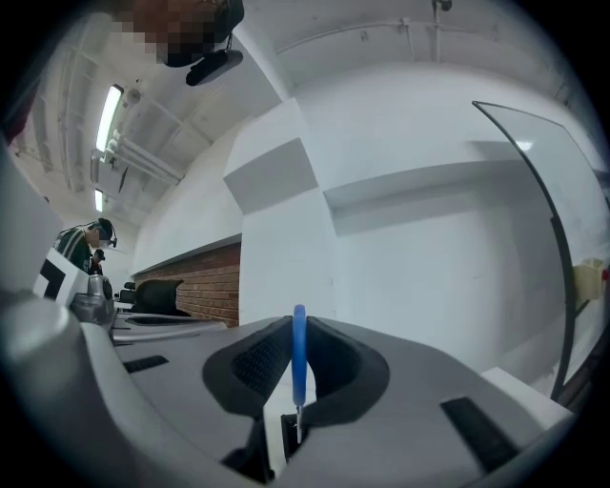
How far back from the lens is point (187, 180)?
159.4 cm
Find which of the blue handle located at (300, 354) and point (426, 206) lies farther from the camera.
point (426, 206)
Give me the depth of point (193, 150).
164.9 cm
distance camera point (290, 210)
56.8 cm
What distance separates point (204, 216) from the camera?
100.1 cm
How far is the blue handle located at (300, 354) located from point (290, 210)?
52.6 cm
